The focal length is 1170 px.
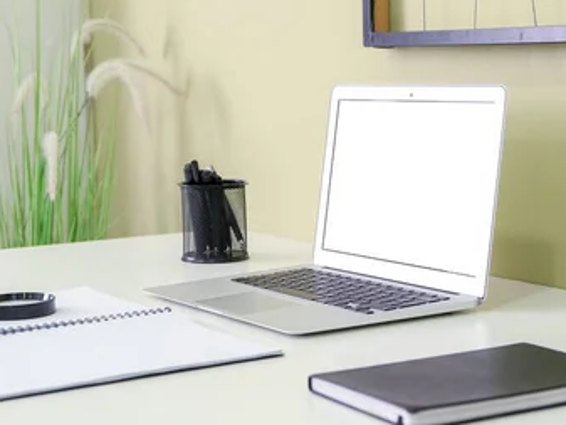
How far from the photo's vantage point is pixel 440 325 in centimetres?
113

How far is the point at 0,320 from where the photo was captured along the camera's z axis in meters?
1.18

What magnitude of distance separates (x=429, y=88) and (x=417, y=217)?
0.14 metres

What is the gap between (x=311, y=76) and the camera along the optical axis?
1719 millimetres

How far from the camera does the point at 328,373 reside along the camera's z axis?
90 centimetres

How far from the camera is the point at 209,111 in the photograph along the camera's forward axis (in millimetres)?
1979

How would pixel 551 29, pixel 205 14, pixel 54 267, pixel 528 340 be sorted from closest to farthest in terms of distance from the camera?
pixel 528 340, pixel 551 29, pixel 54 267, pixel 205 14

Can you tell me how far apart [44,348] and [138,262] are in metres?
0.51

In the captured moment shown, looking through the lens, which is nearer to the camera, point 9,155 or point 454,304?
point 454,304

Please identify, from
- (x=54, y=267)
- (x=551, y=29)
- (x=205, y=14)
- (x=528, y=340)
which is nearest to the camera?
(x=528, y=340)

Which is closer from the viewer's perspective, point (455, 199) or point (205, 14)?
point (455, 199)

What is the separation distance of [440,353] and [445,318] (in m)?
0.15

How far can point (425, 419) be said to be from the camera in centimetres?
79

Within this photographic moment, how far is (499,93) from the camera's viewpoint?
120 cm

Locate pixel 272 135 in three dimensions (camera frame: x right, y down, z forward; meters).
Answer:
(-0.02, -0.12, 1.81)

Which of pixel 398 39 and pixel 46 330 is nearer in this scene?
pixel 46 330

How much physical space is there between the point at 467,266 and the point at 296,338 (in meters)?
0.23

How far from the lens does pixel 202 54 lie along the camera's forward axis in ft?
6.51

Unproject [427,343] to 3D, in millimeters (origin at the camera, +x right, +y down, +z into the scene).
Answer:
(130, 118, 1051)

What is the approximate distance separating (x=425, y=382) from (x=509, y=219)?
569mm

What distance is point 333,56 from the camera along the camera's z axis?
65.8 inches

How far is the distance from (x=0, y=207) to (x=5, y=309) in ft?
3.26

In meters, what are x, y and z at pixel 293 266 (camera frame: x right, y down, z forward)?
(0.01, 0.07, 1.49)
